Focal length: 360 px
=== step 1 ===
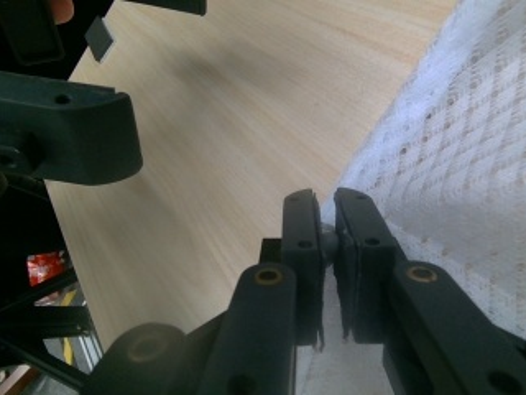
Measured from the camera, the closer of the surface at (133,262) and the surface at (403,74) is the surface at (403,74).
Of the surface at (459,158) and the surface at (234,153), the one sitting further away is the surface at (234,153).
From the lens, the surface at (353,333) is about 7.5 centimetres away.
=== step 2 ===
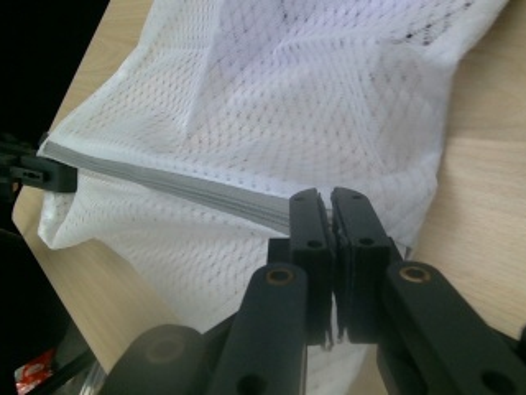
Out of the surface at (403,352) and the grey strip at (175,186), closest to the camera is the surface at (403,352).
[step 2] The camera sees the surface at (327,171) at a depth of 15.1 centimetres.
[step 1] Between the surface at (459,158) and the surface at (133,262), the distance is 16.1 centimetres.
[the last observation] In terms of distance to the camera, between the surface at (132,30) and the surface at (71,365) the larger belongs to the surface at (71,365).
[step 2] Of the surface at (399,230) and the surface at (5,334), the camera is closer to the surface at (399,230).
